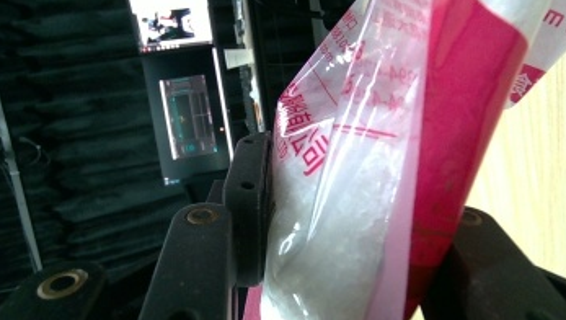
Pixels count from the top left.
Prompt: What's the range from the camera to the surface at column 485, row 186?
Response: 0.330 metres

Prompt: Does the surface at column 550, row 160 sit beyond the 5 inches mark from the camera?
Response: Yes

